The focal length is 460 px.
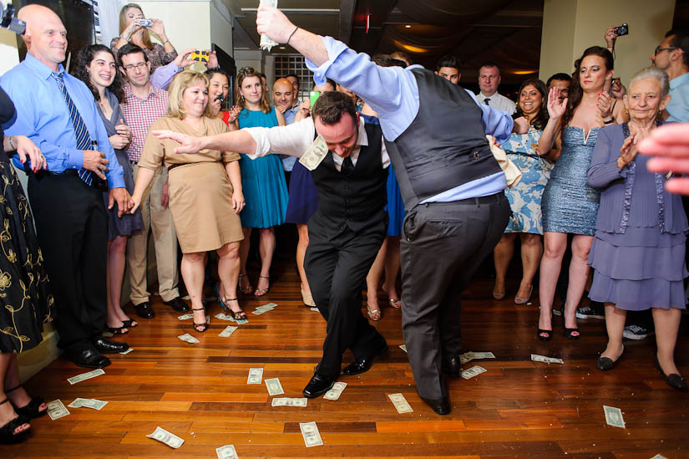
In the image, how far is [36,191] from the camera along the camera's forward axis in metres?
2.39

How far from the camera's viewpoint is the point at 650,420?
6.86 ft

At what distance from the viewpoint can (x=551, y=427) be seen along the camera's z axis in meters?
2.04

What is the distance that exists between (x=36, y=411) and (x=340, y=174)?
1760 mm

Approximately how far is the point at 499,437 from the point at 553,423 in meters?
0.30

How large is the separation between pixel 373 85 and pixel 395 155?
13.7 inches

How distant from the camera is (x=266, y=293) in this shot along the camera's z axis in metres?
3.90

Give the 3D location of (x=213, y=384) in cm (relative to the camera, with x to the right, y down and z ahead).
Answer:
(-68, 81, 240)

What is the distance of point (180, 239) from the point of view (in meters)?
2.95

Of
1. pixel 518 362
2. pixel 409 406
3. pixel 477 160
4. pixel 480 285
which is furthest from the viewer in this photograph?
pixel 480 285

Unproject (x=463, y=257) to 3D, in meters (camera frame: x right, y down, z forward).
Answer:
(0.49, 0.11, 1.90)

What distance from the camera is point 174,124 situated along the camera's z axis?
9.35 feet

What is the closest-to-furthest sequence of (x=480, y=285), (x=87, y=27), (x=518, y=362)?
(x=518, y=362) < (x=87, y=27) < (x=480, y=285)

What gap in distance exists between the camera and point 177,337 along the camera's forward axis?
2986 mm

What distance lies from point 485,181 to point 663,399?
1485 mm

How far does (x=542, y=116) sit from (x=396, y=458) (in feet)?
8.53

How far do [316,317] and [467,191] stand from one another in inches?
72.6

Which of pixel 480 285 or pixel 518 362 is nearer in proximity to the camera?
pixel 518 362

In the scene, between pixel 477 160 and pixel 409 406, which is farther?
pixel 409 406

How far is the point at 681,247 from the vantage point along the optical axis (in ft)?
7.86

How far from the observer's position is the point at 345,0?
6.77 m

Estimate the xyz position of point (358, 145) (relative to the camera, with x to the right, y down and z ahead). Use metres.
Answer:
(0.07, -0.39, 2.15)

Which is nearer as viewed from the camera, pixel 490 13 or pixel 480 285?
pixel 480 285
